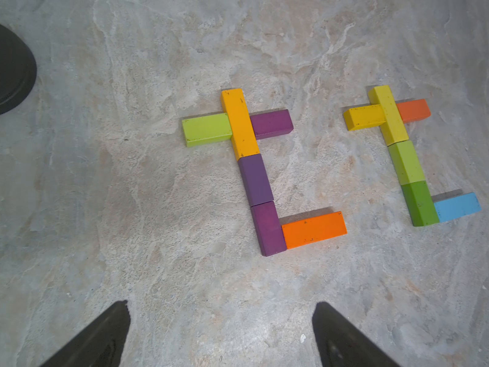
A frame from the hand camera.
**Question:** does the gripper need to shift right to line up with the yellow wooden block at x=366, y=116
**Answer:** yes

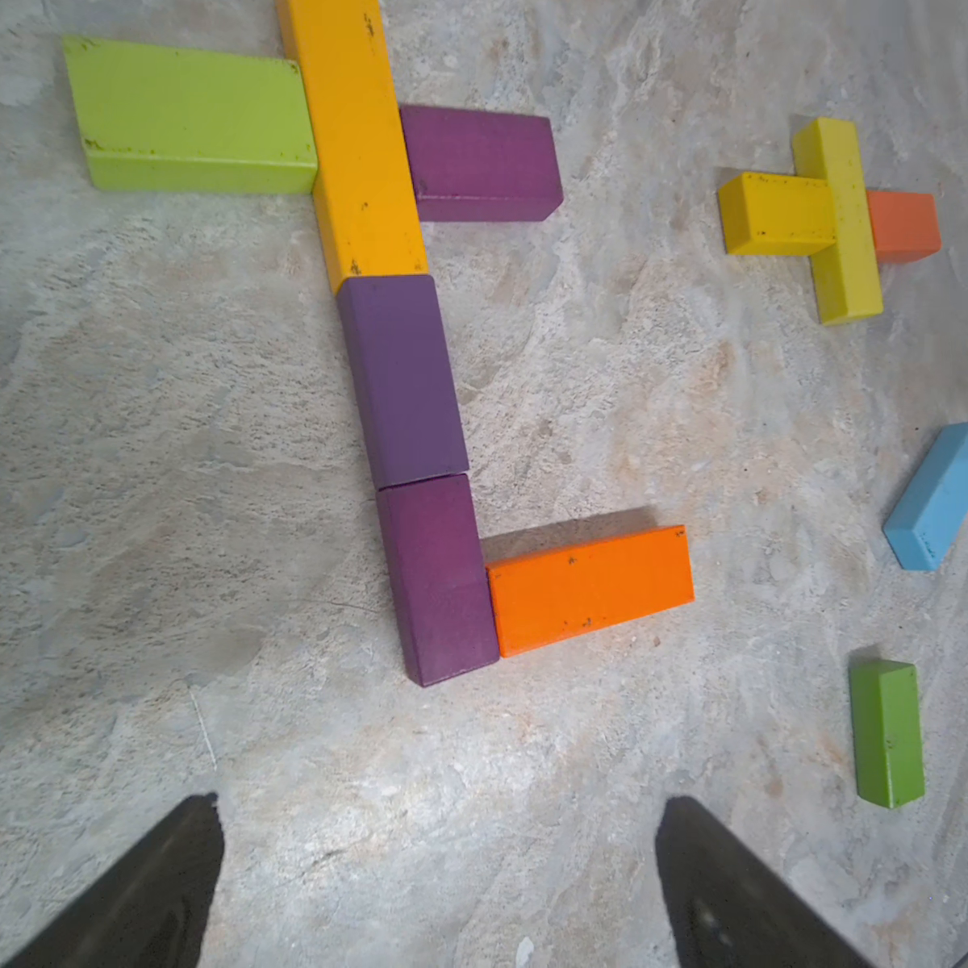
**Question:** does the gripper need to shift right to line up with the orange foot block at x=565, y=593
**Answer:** yes

